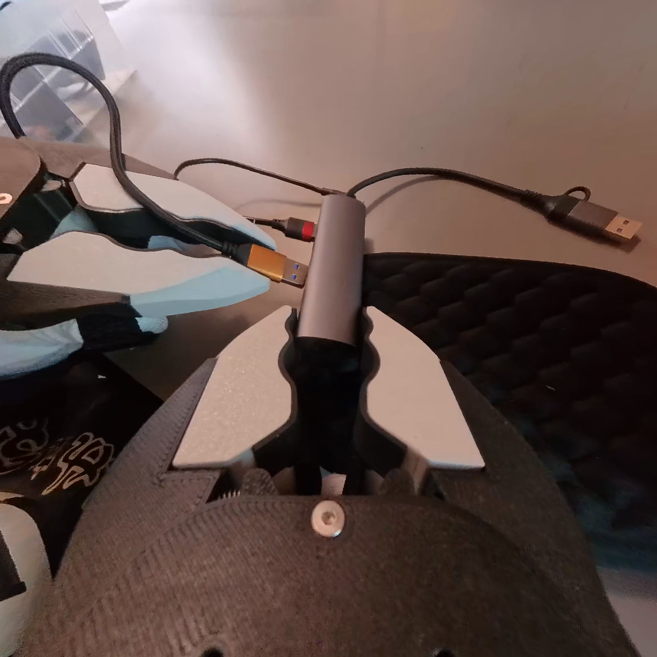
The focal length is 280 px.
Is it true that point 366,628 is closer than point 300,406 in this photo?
Yes

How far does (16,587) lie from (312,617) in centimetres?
17.4

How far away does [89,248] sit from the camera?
0.110 meters

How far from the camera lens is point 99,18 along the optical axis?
1.170 feet

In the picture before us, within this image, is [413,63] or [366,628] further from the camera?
[413,63]

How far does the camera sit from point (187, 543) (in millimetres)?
46

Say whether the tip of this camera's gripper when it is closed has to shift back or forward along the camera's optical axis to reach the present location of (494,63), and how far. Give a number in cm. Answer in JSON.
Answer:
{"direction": "forward", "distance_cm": 9.3}

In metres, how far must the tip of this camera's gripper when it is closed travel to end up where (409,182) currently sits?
0.131

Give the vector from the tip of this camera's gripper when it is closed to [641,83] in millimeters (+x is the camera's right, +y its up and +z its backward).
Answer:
(219, 163, -48)

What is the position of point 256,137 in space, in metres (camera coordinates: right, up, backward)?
(-0.071, 0.190, -0.274)

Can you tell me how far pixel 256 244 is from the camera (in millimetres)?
135

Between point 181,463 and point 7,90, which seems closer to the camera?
point 181,463

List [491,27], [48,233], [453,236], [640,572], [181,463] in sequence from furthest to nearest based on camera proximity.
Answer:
[491,27] → [453,236] → [48,233] → [640,572] → [181,463]

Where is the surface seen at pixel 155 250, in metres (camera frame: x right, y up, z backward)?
(-0.073, 0.033, -0.116)

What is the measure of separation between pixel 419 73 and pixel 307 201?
172 mm

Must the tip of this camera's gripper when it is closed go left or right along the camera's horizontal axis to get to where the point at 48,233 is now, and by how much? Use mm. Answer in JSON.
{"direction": "left", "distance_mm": 126}

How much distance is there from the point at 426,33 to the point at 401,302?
322 millimetres

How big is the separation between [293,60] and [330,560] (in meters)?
0.446

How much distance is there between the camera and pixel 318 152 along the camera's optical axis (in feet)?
0.794

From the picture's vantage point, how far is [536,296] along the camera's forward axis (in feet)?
0.430

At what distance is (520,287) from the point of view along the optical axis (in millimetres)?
134

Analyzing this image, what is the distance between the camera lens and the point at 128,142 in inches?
12.98

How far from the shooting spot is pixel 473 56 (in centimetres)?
24.8

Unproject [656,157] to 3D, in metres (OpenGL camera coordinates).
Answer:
(0.199, 0.104, -0.167)

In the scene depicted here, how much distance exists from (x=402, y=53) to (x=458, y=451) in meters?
0.372

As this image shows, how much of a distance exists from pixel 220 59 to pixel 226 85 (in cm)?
7.7

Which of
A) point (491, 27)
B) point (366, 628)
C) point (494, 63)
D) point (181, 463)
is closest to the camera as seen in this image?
point (366, 628)
